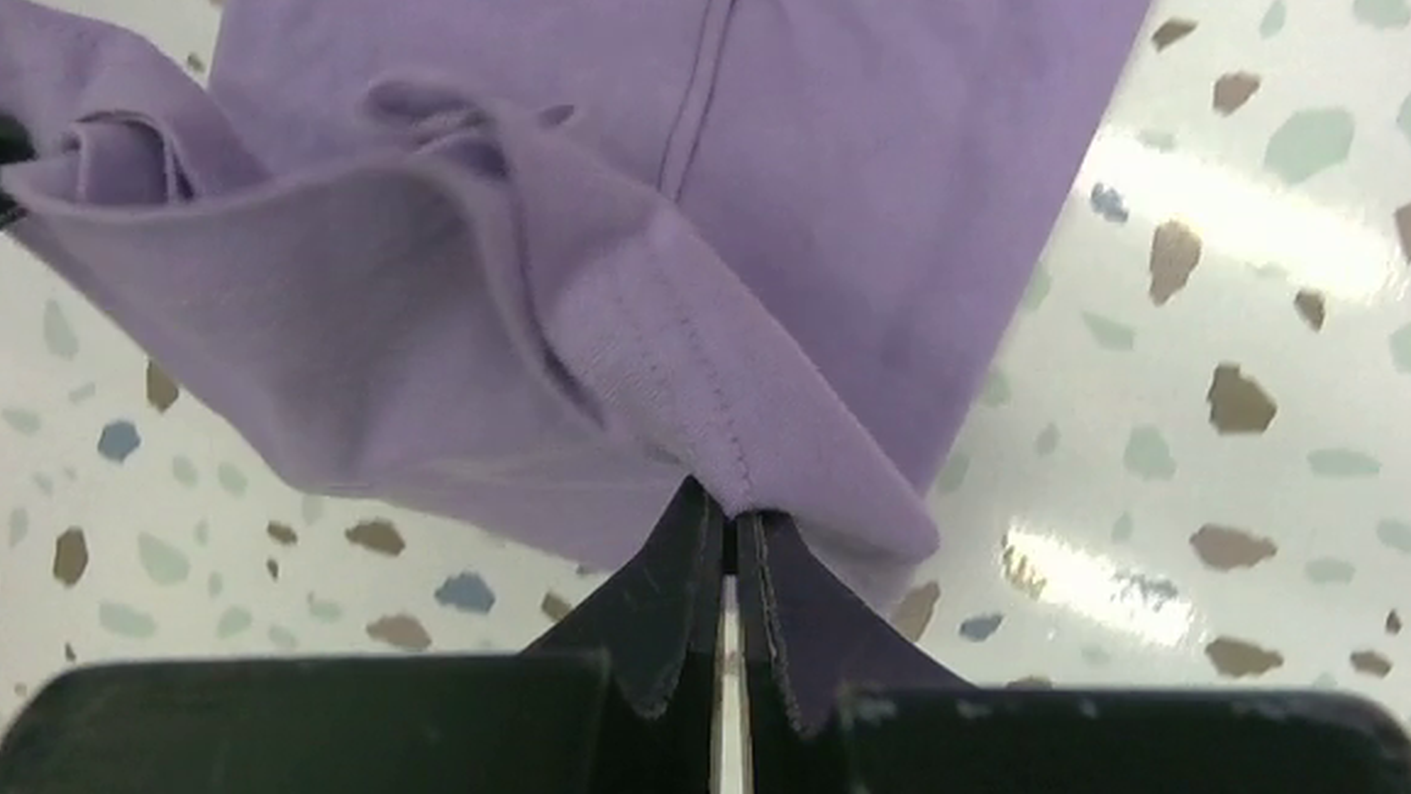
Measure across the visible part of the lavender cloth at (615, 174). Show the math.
Real size ≈ 21.8 cm
Edges: (6, 174), (1072, 174)
Size in pixels = 1072 - 6 = 1066 px
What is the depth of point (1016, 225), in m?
0.243
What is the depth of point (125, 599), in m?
0.306
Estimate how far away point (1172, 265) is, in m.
0.239
